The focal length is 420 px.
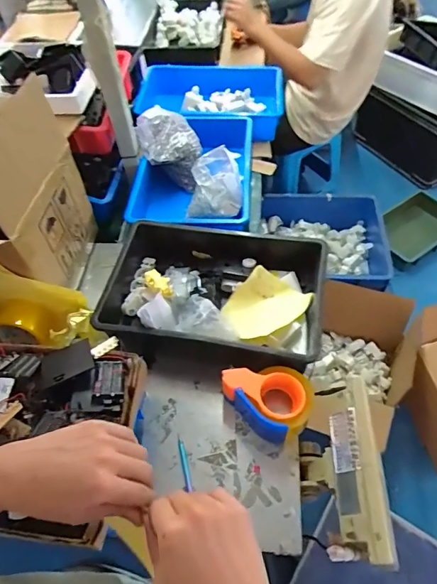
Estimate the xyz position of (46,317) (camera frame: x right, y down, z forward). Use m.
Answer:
(-0.336, 0.049, 0.822)

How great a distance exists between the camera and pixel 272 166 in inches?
46.56

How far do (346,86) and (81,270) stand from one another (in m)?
1.144

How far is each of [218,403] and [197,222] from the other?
1.301 feet

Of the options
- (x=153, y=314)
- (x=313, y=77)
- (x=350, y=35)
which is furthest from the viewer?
(x=313, y=77)

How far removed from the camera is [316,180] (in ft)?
6.798

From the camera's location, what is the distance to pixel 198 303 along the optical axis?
806 mm

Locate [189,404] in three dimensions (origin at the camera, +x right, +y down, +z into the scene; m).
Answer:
(-0.053, 0.203, 0.760)

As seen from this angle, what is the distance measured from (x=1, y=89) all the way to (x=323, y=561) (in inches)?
56.79

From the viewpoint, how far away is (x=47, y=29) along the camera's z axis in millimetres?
1780

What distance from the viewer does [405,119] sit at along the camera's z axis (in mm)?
2062

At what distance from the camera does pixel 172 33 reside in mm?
1617

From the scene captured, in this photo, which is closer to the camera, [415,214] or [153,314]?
[153,314]

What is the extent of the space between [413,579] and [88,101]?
1.449 m

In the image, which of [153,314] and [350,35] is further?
[350,35]

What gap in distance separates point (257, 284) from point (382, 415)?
0.671m

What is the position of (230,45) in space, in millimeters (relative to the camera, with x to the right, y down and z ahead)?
(45, -943, 1611)

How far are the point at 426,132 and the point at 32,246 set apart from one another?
199.2cm

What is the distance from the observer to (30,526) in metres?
0.518

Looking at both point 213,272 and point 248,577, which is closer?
point 248,577

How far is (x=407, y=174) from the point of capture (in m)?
2.211

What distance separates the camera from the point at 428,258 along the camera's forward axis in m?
1.892

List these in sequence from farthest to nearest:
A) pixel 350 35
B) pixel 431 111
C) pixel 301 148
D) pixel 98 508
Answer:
pixel 431 111
pixel 301 148
pixel 350 35
pixel 98 508
